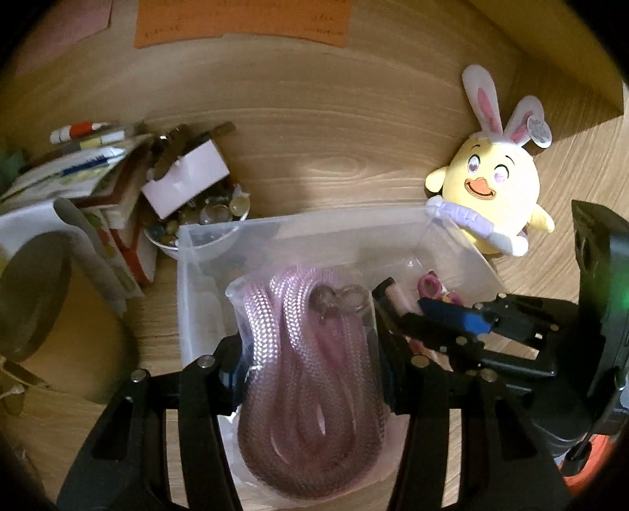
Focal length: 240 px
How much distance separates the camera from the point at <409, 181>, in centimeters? It's 35 centimeters away.
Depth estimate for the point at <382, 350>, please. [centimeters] Somewhere near 9 centimeters.
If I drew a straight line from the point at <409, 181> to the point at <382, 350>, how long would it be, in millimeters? My estimate is 332 millimeters.
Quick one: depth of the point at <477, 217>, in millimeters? Its depth is about 249 millimeters.
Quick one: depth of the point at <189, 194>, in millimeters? Roughly 175 millimeters from the viewpoint.
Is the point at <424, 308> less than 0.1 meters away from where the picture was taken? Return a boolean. false
